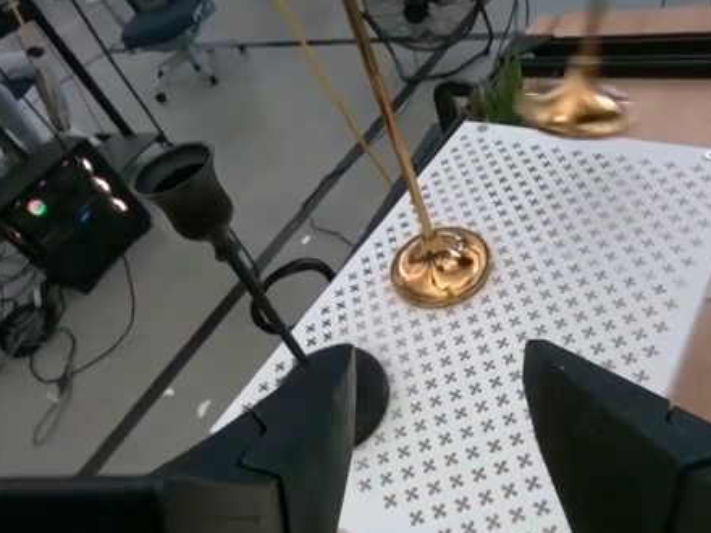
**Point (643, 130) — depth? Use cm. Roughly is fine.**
56 centimeters

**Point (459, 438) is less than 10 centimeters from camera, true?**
no

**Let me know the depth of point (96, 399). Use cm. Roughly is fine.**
184 centimeters

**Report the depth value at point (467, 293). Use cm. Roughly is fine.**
32 centimeters

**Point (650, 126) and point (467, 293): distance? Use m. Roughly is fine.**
0.40 meters

